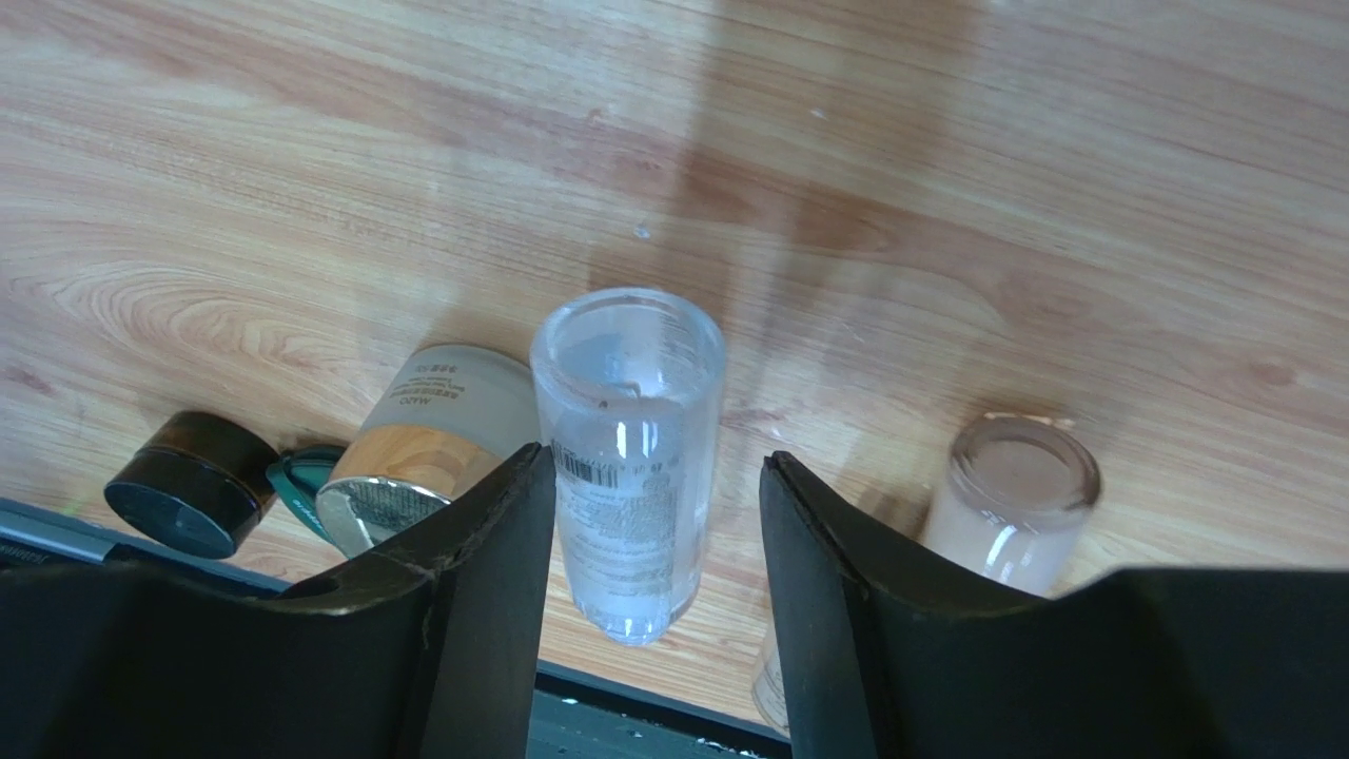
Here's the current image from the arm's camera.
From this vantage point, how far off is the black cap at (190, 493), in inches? Roughly 8.6 in from the viewpoint.
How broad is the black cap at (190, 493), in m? 0.044 m or so.
